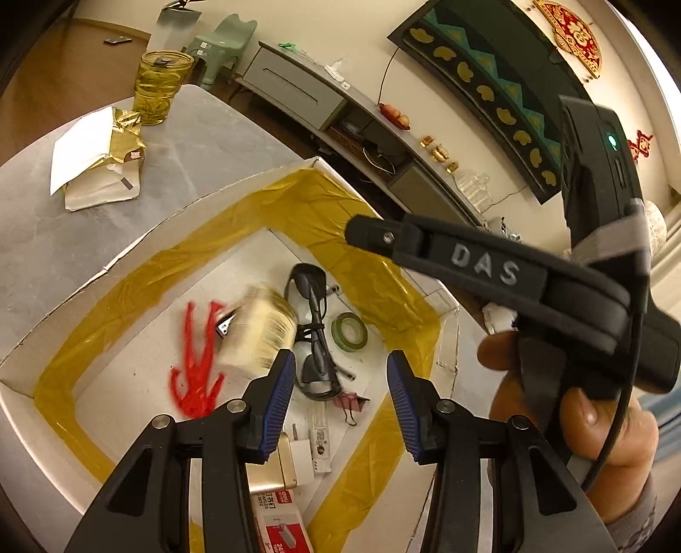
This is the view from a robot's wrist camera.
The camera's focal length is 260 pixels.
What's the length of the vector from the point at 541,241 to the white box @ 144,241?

223.6 centimeters

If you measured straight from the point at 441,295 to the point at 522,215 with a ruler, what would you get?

180.2 centimeters

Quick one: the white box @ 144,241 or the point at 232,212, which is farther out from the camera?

The point at 232,212

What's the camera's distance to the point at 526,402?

8.0 centimeters

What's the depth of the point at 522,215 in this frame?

149.9 centimeters

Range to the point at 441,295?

27.0 centimeters

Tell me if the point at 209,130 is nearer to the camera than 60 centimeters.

Yep

